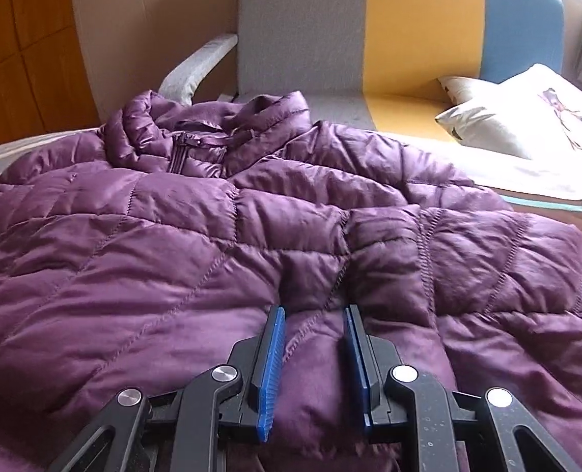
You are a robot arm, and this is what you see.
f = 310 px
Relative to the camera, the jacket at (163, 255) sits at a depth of 13 cm.
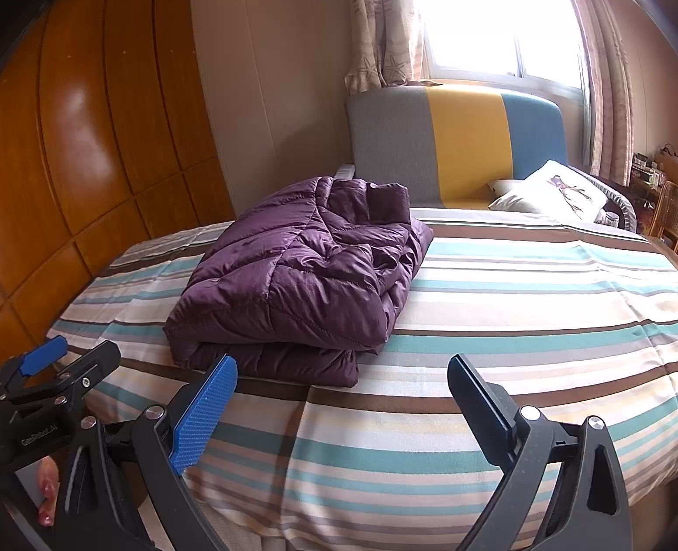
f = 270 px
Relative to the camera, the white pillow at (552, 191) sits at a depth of 66 cm.
